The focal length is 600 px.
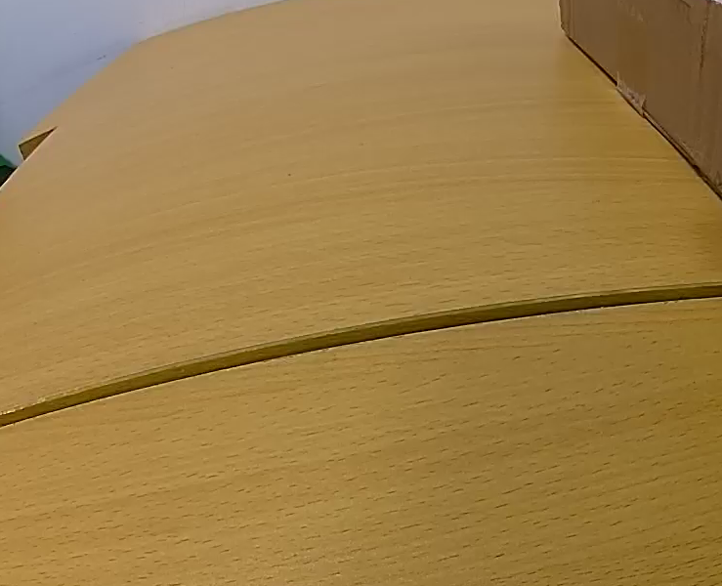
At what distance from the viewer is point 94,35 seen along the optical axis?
805mm

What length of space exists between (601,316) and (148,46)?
763 mm

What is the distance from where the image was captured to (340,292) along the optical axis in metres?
0.191

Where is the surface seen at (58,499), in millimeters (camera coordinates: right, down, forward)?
(-89, 50, 149)

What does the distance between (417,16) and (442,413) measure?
488 millimetres

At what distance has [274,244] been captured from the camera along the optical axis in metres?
0.222

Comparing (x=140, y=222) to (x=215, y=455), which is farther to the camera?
(x=140, y=222)

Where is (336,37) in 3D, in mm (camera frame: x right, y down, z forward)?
(-33, -224, 495)

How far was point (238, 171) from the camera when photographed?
28.6cm

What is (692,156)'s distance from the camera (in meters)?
0.233

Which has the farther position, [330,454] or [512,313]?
[512,313]

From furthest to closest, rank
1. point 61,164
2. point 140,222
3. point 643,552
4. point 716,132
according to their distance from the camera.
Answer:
point 61,164, point 140,222, point 716,132, point 643,552

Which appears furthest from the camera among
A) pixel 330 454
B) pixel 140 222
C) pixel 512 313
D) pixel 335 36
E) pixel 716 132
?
pixel 335 36

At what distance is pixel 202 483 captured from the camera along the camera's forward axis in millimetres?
142

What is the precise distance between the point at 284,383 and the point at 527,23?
1.390ft

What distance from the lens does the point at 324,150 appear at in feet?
0.936

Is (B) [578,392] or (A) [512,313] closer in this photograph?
(B) [578,392]

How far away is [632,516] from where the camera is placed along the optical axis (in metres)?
0.112

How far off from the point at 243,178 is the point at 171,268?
7.0 cm

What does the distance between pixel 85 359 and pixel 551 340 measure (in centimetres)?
15.3

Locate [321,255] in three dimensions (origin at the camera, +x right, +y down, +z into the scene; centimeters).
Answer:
(-1.4, -1.3, 21.0)

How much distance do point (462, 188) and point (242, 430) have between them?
0.129 meters

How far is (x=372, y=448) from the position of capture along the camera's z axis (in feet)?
0.459
